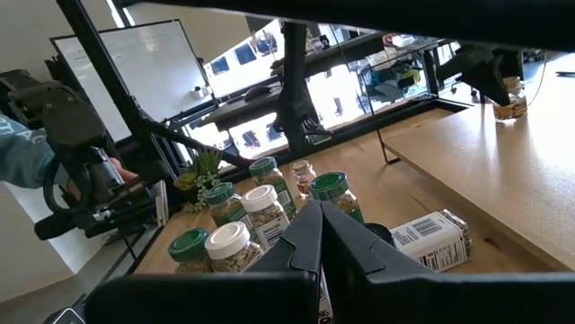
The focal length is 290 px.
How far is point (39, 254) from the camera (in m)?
2.508
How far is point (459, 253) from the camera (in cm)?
28.1
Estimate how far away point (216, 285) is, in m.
0.034
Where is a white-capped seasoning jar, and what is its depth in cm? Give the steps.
Pixel: (262, 206)
Edge pixels: (252, 222), (282, 208)
Size in the image = √((282 − 252)² + (222 − 208)²) = 33 px
Actual size ≈ 4.1 cm
Depth = focal length × actual size ÷ size in the image = 290 × 4.1 ÷ 33 = 36.0 cm
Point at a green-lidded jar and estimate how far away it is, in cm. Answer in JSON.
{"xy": [330, 184], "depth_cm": 31.3}
